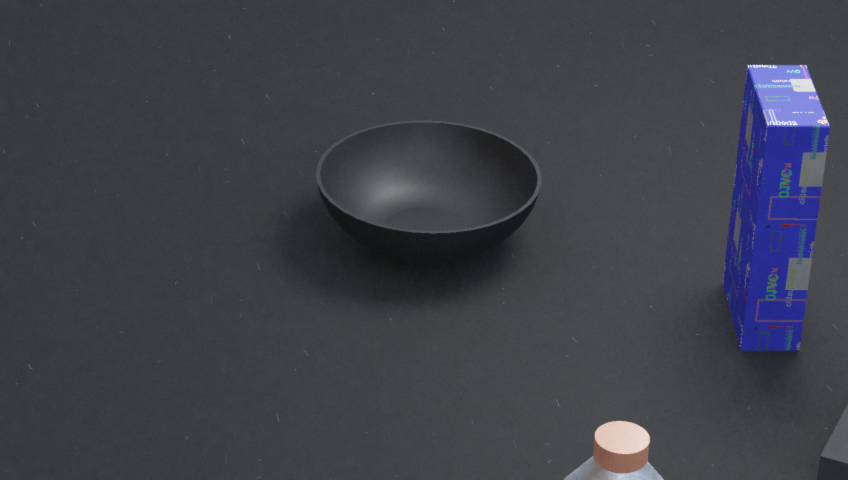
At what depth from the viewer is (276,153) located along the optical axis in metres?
1.791

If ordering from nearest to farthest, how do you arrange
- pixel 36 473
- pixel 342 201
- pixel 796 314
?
pixel 36 473 < pixel 796 314 < pixel 342 201

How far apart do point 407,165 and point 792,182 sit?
0.345 metres

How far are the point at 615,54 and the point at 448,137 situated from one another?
27.2 cm

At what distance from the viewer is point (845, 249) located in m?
1.692

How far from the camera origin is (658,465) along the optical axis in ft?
4.793

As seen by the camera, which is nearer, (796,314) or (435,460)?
(435,460)

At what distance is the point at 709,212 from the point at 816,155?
243mm

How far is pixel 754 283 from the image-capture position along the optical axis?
1.545m

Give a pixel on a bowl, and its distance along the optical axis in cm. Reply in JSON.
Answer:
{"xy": [428, 189], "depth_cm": 173.2}

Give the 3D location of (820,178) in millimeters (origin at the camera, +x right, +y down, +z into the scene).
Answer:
(260, -40, 1504)

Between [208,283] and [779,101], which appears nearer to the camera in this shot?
[779,101]

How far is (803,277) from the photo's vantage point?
5.066ft

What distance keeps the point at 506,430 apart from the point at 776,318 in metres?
0.212

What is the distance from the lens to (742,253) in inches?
61.79

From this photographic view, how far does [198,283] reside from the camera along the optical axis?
5.341ft

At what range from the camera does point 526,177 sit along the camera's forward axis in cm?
169.3

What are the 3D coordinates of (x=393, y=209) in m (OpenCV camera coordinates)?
(-0.023, -0.023, 1.714)
